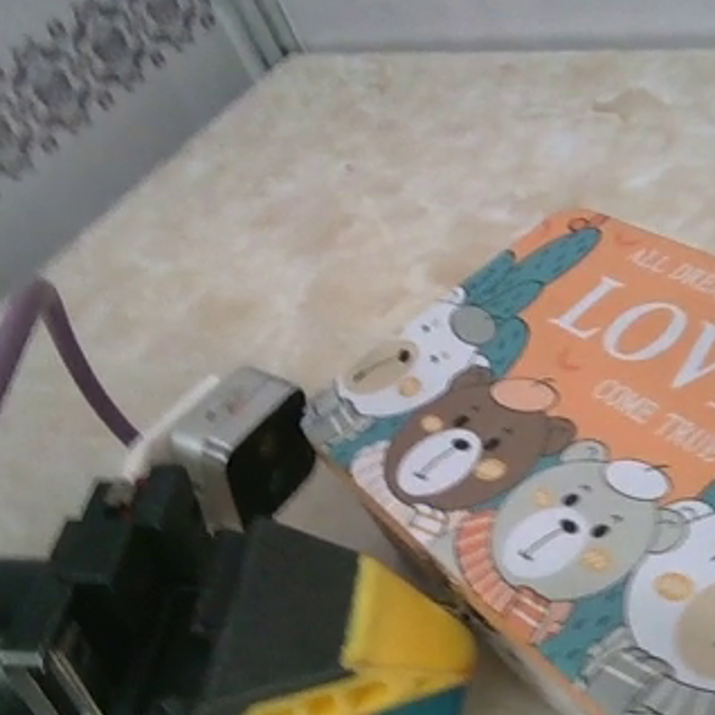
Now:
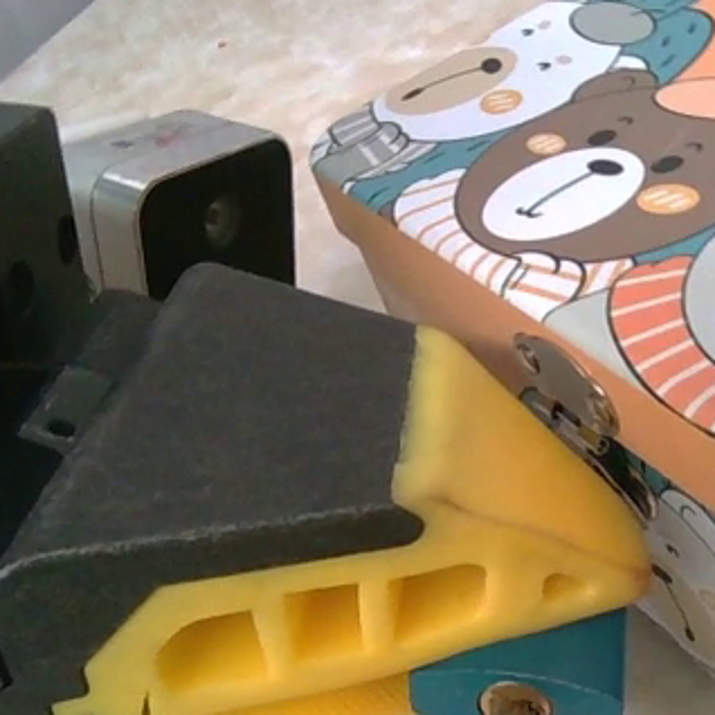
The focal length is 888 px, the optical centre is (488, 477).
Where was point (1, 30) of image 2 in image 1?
[168, 107]
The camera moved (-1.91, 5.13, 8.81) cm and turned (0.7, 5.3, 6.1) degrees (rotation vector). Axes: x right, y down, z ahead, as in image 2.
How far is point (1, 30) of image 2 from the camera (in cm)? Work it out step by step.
Same point in image 1: (168, 107)
Lens distortion: too large to triangulate
Depth ≈ 63.0 cm
